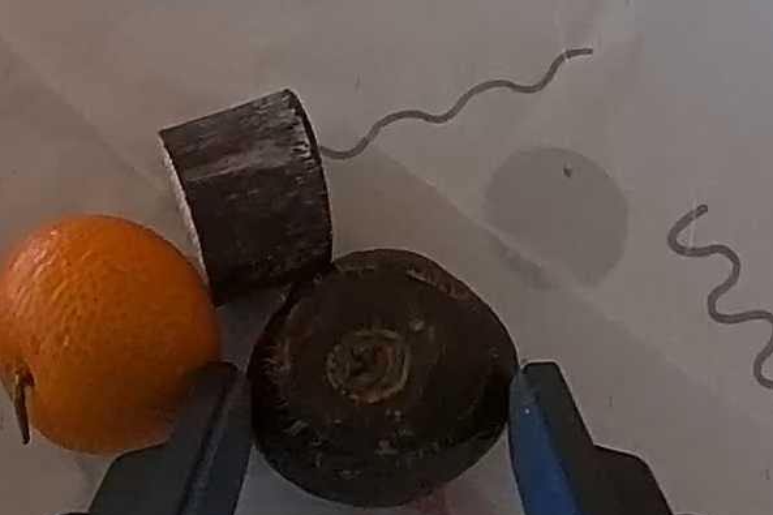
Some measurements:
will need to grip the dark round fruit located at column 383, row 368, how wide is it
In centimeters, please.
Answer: I'd say 3.7 cm.
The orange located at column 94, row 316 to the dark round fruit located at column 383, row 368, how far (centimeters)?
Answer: approx 4.3 cm
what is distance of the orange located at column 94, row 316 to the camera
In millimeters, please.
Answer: About 112 mm.
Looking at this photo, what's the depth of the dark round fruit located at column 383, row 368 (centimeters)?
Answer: Maybe 11.2 cm.
